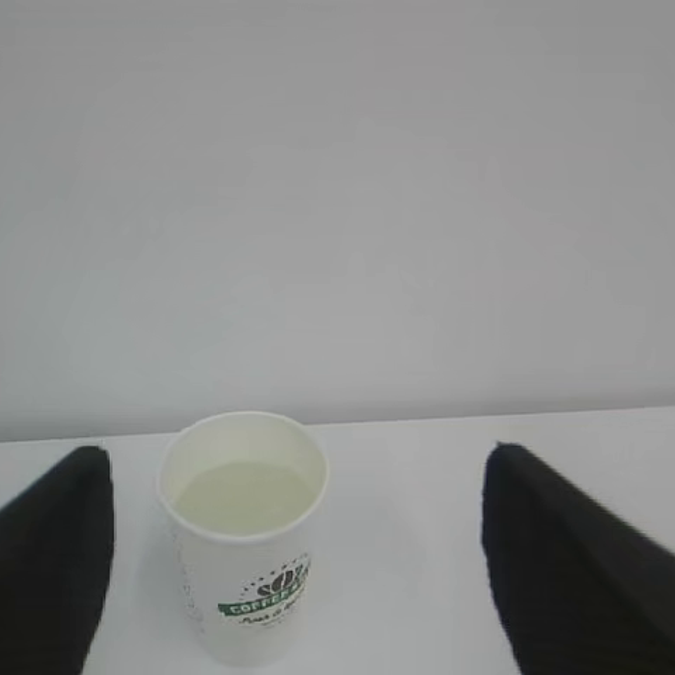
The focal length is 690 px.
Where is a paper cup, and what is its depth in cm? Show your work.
Pixel: (243, 582)
Opposite edges: (171, 524), (311, 550)
Size in pixels = √((311 - 171)² + (550 - 524)²) = 142 px
Real size ≈ 6.9 cm
Depth = focal length × real size / size in pixels = 690 × 6.9 / 142 = 33.5 cm
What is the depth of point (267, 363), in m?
0.547
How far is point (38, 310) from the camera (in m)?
0.496
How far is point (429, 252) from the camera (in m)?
0.502
